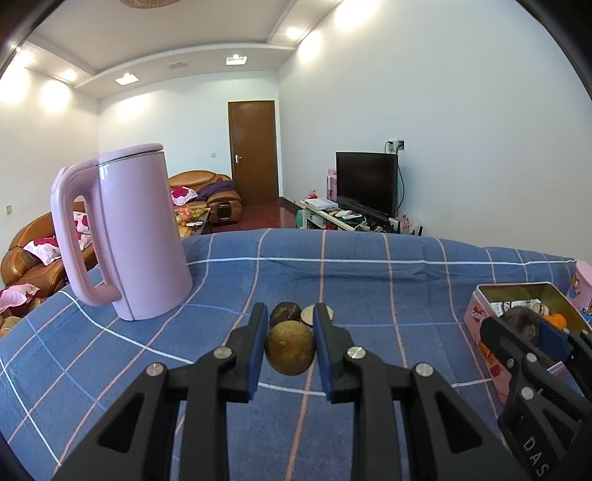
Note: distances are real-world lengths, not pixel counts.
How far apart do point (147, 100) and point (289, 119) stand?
2746 mm

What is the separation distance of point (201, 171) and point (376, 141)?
2.967m

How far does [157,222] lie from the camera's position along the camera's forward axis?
243 mm

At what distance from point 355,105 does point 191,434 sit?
7.490 ft

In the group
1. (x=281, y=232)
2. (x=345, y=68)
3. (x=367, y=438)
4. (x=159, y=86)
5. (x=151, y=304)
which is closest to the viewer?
(x=367, y=438)

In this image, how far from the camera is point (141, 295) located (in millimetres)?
238

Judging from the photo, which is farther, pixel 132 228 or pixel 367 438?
pixel 132 228

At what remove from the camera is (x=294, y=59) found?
2.667 metres

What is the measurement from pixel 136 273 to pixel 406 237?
0.366 metres

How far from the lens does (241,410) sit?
0.477 feet

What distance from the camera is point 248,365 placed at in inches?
2.70

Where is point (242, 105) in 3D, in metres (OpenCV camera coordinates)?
(-0.885, -2.754, 3.525)

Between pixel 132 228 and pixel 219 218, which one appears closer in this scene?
pixel 132 228

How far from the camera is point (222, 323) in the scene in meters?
0.245

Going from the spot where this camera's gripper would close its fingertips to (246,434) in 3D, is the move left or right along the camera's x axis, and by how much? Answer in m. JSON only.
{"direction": "left", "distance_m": 0.031}

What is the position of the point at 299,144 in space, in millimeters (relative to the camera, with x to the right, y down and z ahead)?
(150, -1621, 3127)

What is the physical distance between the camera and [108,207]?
0.621 feet

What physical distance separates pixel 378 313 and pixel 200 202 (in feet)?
10.368

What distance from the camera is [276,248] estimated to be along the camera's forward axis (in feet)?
1.046

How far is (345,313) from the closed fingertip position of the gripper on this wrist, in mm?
144

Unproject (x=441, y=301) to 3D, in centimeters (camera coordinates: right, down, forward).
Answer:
(19.9, 6.3, 24.3)

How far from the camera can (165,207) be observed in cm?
25.7

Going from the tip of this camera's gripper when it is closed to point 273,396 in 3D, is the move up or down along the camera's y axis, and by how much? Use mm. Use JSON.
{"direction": "down", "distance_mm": 83}

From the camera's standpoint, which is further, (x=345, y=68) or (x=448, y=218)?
(x=345, y=68)

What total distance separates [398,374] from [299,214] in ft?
8.710

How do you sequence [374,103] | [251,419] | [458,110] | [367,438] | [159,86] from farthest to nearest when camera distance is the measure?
[159,86]
[374,103]
[458,110]
[251,419]
[367,438]

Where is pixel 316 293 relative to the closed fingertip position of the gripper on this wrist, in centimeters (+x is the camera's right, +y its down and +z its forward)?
(3.4, 1.7, 14.9)
